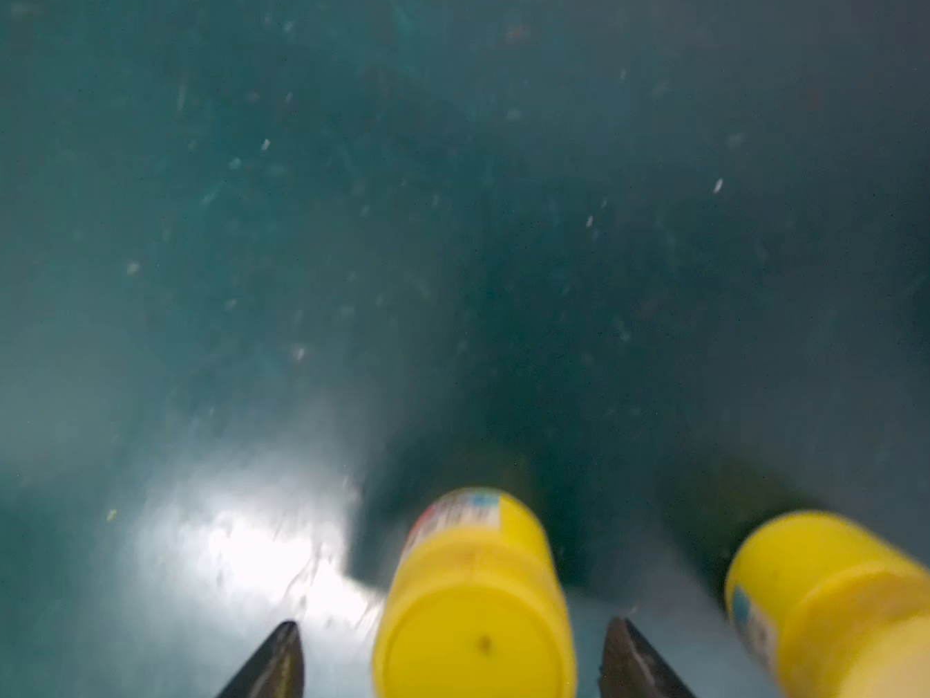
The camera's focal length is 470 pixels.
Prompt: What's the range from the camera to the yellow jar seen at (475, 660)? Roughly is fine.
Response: 71 mm

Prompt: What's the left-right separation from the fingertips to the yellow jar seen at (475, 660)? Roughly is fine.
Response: right: 5 mm

